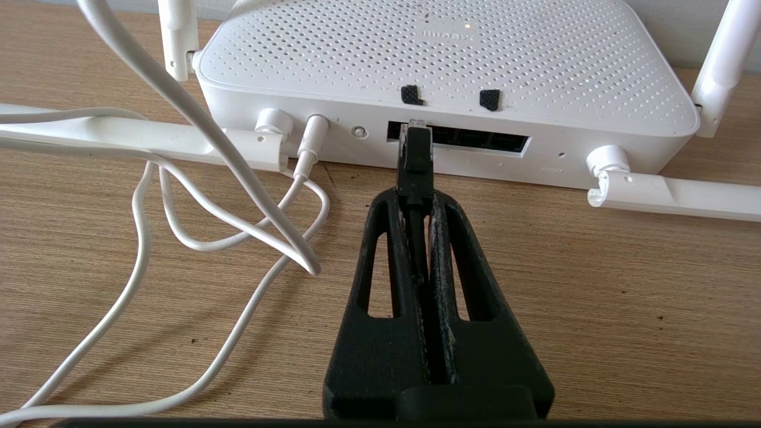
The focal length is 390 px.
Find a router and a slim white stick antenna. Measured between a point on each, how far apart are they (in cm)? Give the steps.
Router: pixel (305, 57), depth ≈ 15.0 cm
Slim white stick antenna: pixel (178, 18), depth ≈ 15.7 cm
Gap across the image ≈ 5.6 cm
Depth gap = 15.7 - 15.0 = 0.7 cm
Straight-line distance = √(gap across the image² + depth gap²) = √(5.6² + 0.7²) = 5.6 cm
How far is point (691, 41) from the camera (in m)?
0.231
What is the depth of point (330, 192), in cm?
15.7
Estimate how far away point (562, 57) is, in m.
0.160
